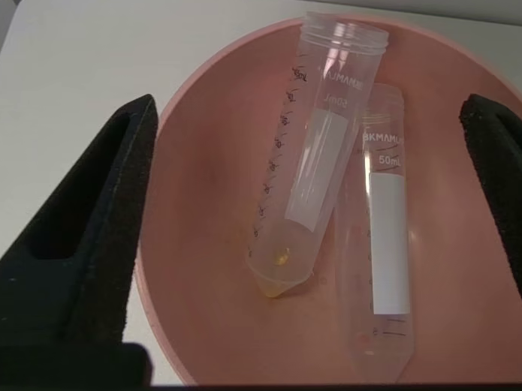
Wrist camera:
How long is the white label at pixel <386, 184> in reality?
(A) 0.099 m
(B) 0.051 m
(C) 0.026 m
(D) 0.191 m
(B)
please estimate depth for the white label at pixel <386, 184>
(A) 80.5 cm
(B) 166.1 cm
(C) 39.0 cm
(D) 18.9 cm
(D)
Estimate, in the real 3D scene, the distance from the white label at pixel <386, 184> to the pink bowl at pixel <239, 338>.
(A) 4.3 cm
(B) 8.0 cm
(B)
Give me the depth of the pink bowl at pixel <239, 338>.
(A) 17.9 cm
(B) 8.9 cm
(A)
